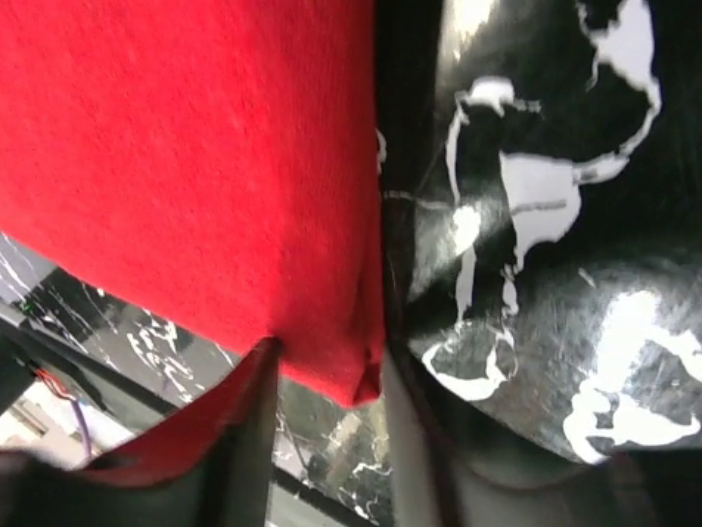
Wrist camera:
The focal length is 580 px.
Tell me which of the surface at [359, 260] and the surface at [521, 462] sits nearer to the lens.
The surface at [521, 462]
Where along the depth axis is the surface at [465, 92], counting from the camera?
Roughly 3.5 inches
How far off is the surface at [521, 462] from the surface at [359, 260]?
Roughly 2.2 inches
